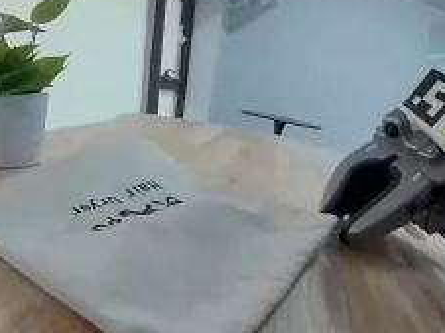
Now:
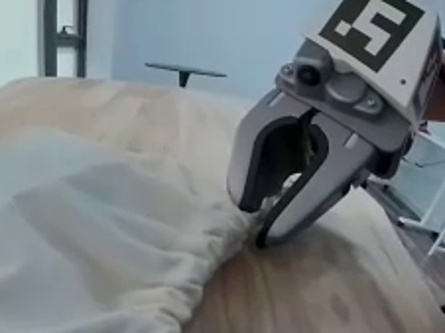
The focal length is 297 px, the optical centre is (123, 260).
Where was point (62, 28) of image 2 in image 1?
[165, 71]
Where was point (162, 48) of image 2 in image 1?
[259, 96]
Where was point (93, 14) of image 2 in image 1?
[195, 60]
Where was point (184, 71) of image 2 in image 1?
[279, 121]
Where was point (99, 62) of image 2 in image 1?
[197, 105]
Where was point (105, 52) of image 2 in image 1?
[203, 96]
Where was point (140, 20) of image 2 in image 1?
[240, 68]
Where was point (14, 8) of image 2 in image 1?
[125, 49]
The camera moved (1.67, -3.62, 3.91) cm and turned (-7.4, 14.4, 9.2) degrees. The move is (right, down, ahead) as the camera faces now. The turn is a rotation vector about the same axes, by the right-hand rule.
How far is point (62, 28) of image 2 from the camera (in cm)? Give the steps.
In image 1: (165, 71)
Lens distortion: too large to triangulate
Estimated depth ≈ 190.9 cm
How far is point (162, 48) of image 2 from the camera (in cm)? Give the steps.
In image 1: (259, 96)
Lens distortion: too large to triangulate
Estimated depth ≈ 290.4 cm
